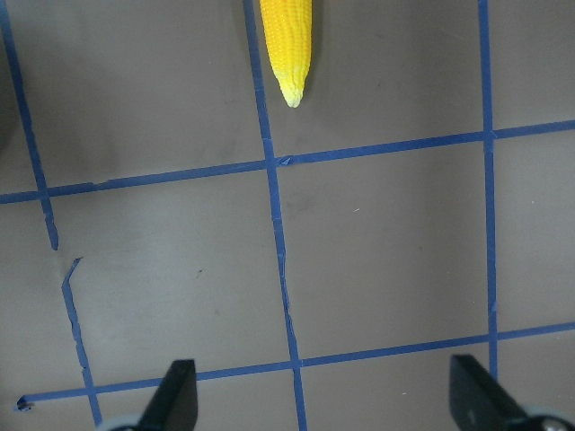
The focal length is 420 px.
For this image, determine the depth of point 501,313.
[A] 49.5 centimeters
[B] 74.6 centimeters
[A] 49.5 centimeters
For this image, determine the depth of point 81,61.
[A] 79.2 centimeters
[B] 42.0 centimeters
[C] 22.2 centimeters
[D] 11.8 centimeters
[B] 42.0 centimeters
For this image, determine the depth of point 496,224.
[A] 47.3 centimeters
[B] 179.5 centimeters
[C] 349.9 centimeters
[D] 92.1 centimeters
[A] 47.3 centimeters
For this image, determine the depth of point 487,203.
[A] 85.5 centimeters
[B] 46.7 centimeters
[C] 156.6 centimeters
[D] 286.8 centimeters
[B] 46.7 centimeters
For this image, determine the depth of point 32,231.
[A] 70.1 centimeters
[B] 45.3 centimeters
[B] 45.3 centimeters
For this image, determine the depth of point 545,269.
[A] 75.5 centimeters
[B] 31.3 centimeters
[C] 117.3 centimeters
[D] 48.6 centimeters
[D] 48.6 centimeters
